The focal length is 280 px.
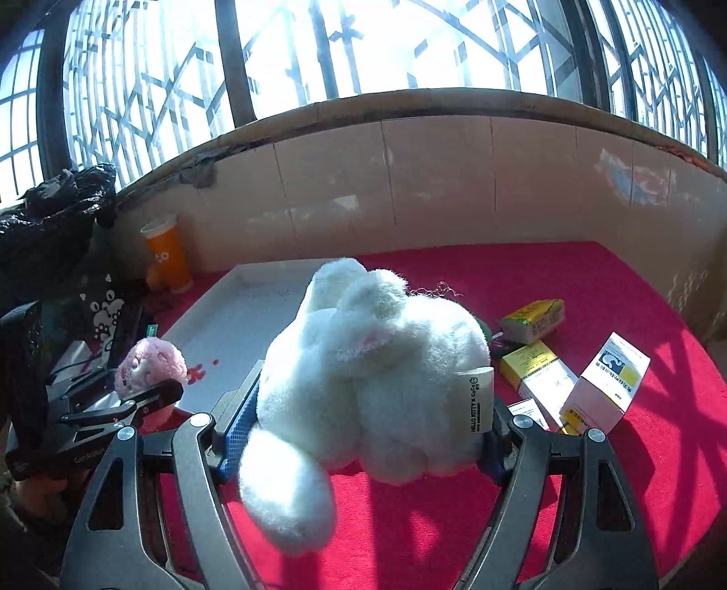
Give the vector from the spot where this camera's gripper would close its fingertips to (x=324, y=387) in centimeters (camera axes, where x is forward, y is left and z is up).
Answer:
(-5.1, 1.2, 1.0)

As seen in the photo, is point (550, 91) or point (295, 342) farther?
point (550, 91)

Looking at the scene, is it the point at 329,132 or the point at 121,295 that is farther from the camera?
the point at 121,295

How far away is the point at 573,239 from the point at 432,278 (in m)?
0.368

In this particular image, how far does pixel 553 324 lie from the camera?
0.257 meters

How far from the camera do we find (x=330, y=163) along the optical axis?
1.500 ft

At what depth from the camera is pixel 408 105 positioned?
419 millimetres

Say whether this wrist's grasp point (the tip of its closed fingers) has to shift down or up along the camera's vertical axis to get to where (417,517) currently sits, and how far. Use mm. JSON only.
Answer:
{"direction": "down", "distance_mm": 131}

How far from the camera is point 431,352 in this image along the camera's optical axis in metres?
0.075

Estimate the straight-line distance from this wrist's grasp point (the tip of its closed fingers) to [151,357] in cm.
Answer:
16.4

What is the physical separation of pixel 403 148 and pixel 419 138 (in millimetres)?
34

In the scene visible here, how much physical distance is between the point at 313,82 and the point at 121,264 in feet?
2.401

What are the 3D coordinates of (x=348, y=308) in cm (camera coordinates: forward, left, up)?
(8.5, 0.3, -0.4)

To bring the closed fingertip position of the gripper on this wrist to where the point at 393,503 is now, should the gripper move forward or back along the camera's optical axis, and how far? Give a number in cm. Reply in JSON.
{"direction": "forward", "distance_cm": 4.4}

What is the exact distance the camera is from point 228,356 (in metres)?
0.349

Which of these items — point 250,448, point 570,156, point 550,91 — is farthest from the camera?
point 550,91

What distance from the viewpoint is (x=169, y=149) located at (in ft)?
2.047

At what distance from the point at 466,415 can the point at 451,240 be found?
0.487 m

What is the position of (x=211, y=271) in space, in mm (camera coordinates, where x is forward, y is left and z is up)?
(601, 355, 60)

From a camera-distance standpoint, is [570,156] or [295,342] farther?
[570,156]

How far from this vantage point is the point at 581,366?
231 millimetres

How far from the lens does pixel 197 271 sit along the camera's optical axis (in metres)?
0.606

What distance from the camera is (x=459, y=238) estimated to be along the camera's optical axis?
50.9cm

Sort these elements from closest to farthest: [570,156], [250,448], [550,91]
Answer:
[250,448]
[570,156]
[550,91]

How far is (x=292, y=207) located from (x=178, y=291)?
328 mm

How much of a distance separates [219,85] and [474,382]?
814 millimetres

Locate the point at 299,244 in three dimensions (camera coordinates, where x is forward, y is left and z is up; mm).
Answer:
(549, 122, 105)
